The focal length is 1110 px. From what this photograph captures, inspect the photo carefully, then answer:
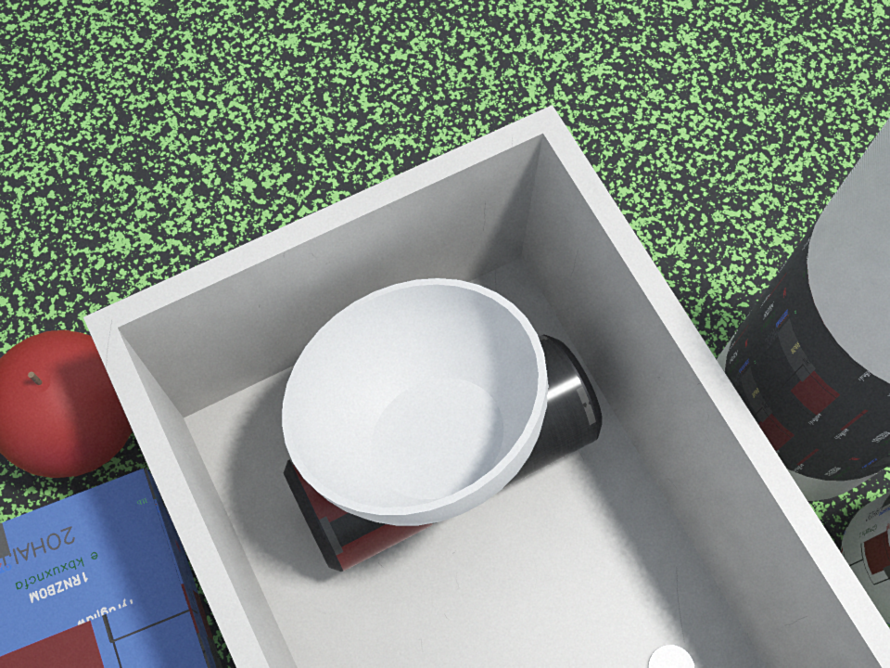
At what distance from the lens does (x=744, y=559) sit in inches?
17.54

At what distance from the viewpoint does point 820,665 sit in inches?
16.57

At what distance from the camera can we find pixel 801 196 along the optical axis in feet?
1.860

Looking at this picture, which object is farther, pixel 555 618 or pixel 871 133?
pixel 871 133

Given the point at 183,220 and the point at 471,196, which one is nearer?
the point at 471,196

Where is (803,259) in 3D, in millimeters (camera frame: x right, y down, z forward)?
(126, -26, 389)

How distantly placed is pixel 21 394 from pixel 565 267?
0.239m

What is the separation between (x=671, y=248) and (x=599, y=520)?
14.5 cm

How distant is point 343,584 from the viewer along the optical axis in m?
0.492

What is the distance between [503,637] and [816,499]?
0.517 ft

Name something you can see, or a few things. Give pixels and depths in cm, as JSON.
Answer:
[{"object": "bowl", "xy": [416, 402], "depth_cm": 46.4}]

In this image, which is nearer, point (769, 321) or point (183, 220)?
point (769, 321)

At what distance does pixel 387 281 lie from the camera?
495mm

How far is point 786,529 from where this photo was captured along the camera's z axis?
39.1 centimetres

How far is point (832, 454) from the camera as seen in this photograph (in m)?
0.440

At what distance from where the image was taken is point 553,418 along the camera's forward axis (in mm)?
469

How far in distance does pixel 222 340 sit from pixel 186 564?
0.344 feet

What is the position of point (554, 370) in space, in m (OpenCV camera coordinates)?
(0.047, 0.016, 0.473)
